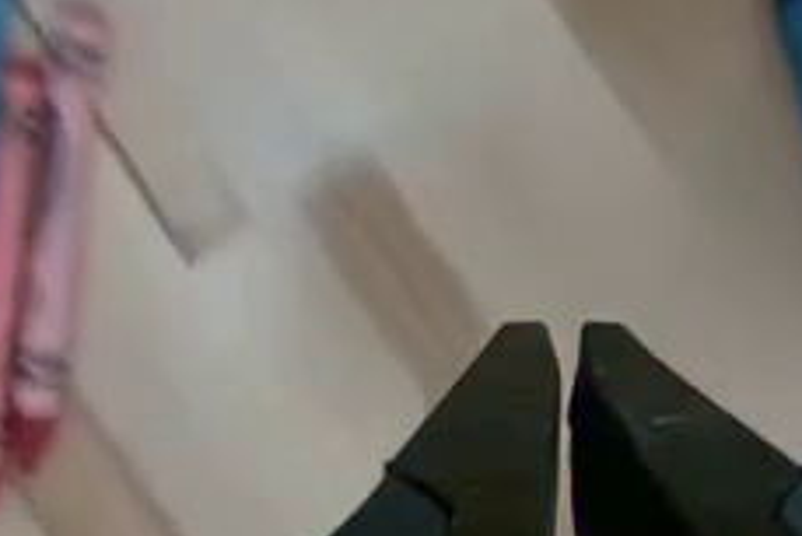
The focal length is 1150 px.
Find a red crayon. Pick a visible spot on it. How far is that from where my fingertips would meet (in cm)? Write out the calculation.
Where the fingertips would meet: pixel (582, 388), depth ≈ 10.9 cm
Red crayon: pixel (78, 26), depth ≈ 21.8 cm
Ahead = object depth − fingertip depth = 21.8 − 10.9 = 10.9 cm
Right of the fingertips ≈ -8.6 cm
Down from the fingertips ≈ -5.1 cm
Total distance = √(ahead² + right² + down²) = √(10.9² + (-8.6)² + (-5.1)²) = 14.8 cm
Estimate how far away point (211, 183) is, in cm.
22.3
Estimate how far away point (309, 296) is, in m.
0.22
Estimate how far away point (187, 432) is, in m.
0.23
